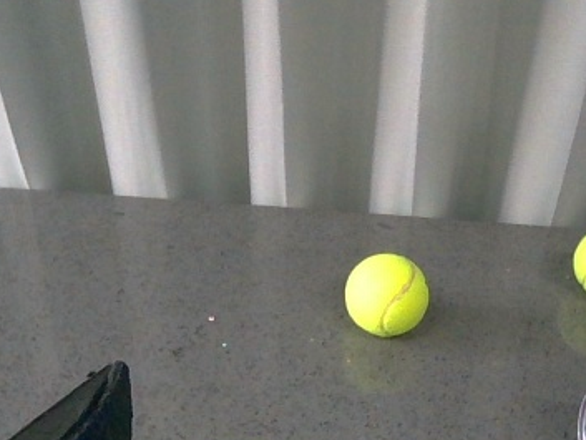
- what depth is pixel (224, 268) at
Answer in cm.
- 61.9 centimeters
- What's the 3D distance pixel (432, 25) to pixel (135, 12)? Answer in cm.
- 27.7 centimeters
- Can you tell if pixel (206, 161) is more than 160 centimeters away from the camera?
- no
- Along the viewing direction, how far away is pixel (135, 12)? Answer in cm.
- 64.0 centimeters
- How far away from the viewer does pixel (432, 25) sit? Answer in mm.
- 608 millimeters
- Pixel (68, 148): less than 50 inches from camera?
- yes
